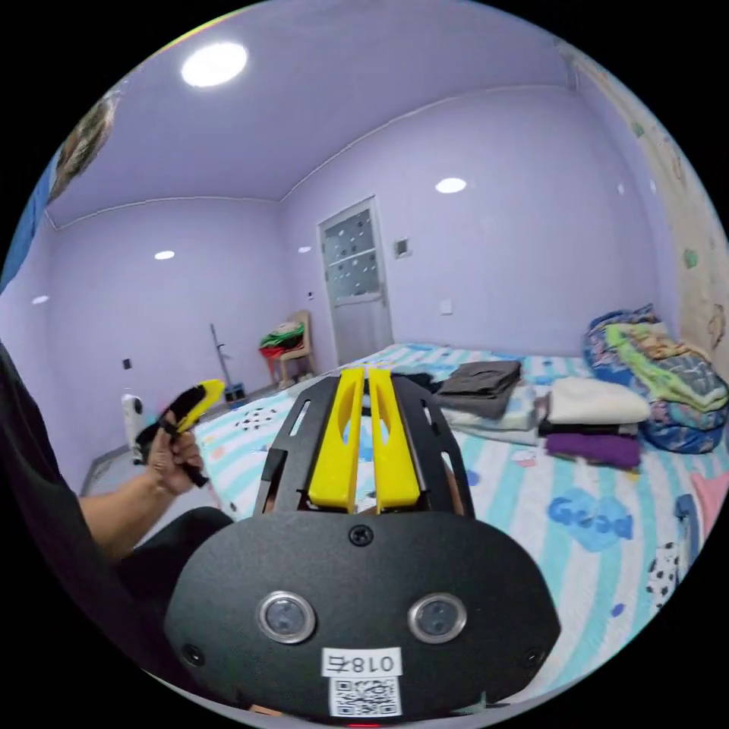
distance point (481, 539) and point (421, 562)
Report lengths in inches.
0.7 in
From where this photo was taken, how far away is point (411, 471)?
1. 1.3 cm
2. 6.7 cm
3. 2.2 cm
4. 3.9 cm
2.
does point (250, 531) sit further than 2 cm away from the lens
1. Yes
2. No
1.
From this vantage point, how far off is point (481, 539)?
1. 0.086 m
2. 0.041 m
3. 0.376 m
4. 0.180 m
2.
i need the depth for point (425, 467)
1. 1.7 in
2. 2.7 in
2.
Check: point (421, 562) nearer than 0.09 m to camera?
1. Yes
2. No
1.
